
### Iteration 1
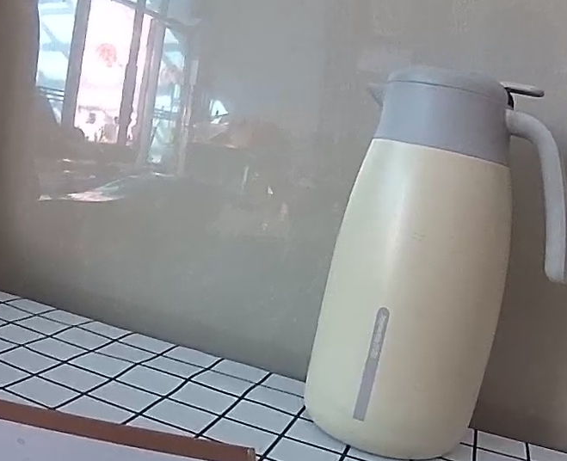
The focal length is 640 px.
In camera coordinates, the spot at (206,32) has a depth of 0.633 metres.
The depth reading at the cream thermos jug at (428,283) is 0.433 metres.

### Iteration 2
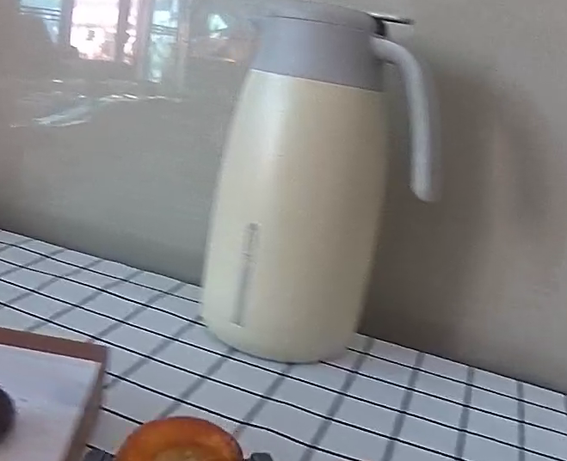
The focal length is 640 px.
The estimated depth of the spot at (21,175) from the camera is 0.734 metres.
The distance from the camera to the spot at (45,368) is 0.375 metres.
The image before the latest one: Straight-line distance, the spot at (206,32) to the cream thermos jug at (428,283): 0.356 metres.
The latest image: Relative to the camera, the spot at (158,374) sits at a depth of 0.456 metres.
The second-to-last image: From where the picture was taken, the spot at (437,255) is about 0.433 metres away.
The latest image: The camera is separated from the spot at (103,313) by 0.536 metres.
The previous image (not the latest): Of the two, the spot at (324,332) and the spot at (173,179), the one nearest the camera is the spot at (324,332).
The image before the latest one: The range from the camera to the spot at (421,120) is 0.441 metres.
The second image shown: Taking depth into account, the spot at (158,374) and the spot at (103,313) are 0.108 metres apart.
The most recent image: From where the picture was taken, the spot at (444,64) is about 0.566 metres away.
